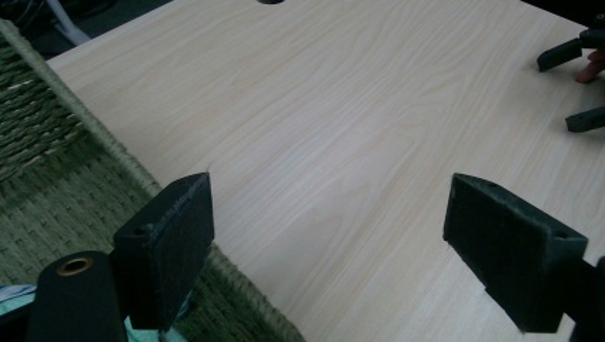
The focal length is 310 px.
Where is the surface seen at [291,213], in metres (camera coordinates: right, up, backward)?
(-0.009, -0.035, -0.263)

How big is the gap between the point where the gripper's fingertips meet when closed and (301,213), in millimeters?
153

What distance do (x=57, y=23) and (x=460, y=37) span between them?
5.464ft

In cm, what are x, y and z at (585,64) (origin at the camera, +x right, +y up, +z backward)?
(35.1, 13.2, -38.2)

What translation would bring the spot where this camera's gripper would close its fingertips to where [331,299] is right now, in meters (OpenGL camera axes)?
(0.012, -0.088, -0.116)

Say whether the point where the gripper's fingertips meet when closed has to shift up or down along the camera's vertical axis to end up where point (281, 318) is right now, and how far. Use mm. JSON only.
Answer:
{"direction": "down", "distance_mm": 47}

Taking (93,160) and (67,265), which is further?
(93,160)

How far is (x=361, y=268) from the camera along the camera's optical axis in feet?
0.794

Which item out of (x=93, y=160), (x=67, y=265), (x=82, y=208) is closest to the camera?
(x=67, y=265)

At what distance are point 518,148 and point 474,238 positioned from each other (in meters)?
0.286

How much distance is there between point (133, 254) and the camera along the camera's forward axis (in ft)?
0.208

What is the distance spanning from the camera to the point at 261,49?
0.370 metres

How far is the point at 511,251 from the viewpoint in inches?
2.83

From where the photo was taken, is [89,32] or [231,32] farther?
[89,32]

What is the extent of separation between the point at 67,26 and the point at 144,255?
170.5cm

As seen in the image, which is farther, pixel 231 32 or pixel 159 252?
pixel 231 32

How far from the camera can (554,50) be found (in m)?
0.355

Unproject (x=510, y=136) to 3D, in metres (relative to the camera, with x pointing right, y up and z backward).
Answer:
(0.215, 0.036, -0.318)

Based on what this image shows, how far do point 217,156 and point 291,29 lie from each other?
0.681ft

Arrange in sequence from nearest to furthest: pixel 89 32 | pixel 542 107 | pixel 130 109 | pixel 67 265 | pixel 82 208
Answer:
pixel 67 265, pixel 82 208, pixel 130 109, pixel 542 107, pixel 89 32

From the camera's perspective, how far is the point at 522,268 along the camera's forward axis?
0.225ft

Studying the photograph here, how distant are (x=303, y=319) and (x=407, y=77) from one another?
281 millimetres

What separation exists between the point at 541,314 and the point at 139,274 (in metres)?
0.086

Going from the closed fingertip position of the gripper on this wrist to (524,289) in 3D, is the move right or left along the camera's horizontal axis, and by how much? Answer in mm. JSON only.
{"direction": "right", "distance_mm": 40}

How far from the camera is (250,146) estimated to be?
0.297 m

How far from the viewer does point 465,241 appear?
0.087 meters

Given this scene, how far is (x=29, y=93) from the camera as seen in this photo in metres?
0.233
